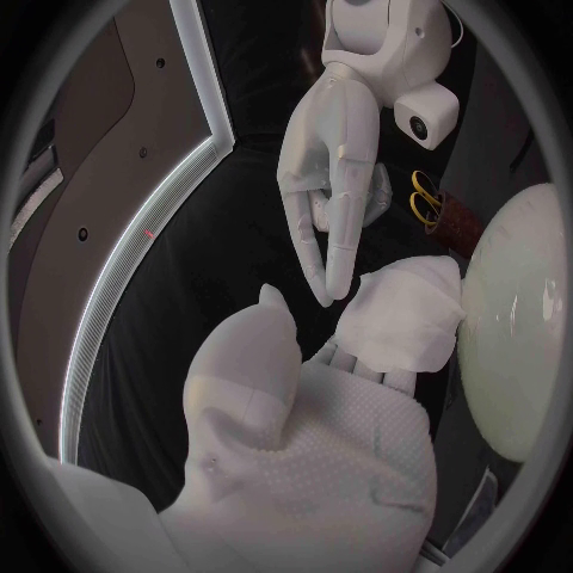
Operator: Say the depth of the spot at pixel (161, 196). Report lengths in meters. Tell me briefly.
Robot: Looks like 0.961 m.
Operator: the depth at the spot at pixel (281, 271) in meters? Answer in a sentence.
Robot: The camera is 0.729 m from the spot at pixel (281, 271).
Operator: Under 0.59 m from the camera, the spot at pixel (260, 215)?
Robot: No
